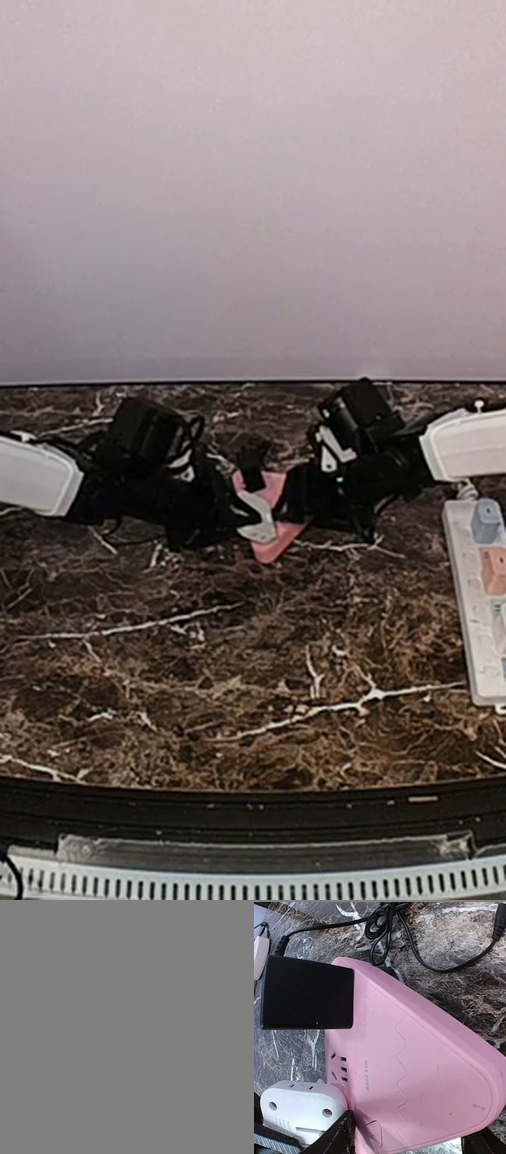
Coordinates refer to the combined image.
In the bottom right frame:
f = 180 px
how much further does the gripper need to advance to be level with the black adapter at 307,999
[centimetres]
Looks like 1.3 centimetres.
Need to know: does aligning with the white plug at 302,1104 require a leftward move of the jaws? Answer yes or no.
yes
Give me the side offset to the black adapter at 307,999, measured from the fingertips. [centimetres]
4.8 centimetres left, roughly.
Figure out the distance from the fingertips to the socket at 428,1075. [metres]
Something like 0.047 metres.
